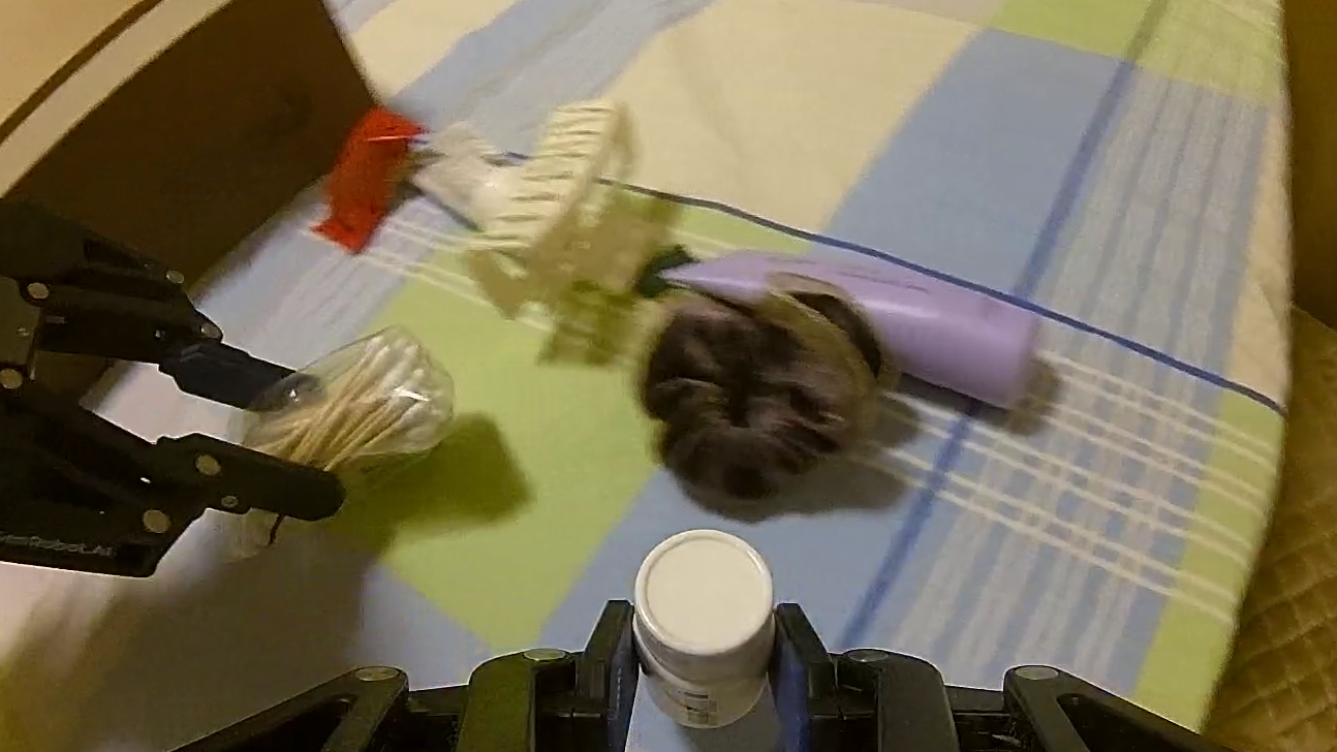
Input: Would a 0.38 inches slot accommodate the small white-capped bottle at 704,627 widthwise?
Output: no
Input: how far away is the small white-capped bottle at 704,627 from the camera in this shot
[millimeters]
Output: 117 millimeters
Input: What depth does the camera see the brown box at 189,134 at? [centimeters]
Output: 30.3 centimeters
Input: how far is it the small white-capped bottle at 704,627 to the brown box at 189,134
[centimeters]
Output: 36.6 centimeters
